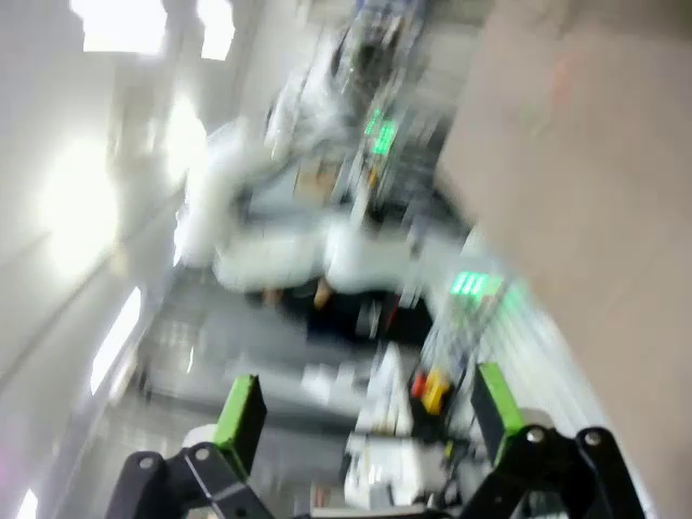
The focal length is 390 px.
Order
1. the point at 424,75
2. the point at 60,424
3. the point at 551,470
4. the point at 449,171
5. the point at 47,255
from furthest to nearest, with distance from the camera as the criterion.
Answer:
1. the point at 424,75
2. the point at 60,424
3. the point at 47,255
4. the point at 449,171
5. the point at 551,470

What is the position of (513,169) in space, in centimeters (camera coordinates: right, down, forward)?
(29.0, -17.1, 62.2)

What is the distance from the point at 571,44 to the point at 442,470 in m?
0.90

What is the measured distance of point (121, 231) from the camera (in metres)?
2.86

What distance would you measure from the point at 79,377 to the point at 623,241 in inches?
124.35

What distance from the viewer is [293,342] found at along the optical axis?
4015 mm

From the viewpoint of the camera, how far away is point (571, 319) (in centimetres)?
42.1

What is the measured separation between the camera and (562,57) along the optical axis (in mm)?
491

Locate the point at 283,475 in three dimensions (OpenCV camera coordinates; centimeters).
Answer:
(-46.7, 154.4, 258.5)

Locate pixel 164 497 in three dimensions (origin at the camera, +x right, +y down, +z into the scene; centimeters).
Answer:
(-4.9, 6.2, 8.3)

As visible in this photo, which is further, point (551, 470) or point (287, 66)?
point (287, 66)

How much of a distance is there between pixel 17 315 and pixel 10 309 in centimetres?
8.4

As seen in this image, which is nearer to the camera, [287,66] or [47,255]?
[47,255]

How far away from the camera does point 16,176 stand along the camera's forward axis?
1426mm

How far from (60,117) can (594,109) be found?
2413 mm

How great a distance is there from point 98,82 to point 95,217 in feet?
3.14

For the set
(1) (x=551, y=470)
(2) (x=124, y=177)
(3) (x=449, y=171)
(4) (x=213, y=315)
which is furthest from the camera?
(4) (x=213, y=315)

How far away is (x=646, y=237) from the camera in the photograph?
1.054 feet

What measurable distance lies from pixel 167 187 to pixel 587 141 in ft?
13.17

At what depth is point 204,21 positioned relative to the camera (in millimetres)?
3319

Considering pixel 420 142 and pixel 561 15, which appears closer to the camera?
pixel 561 15

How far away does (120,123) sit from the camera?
2410mm

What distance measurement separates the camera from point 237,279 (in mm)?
849
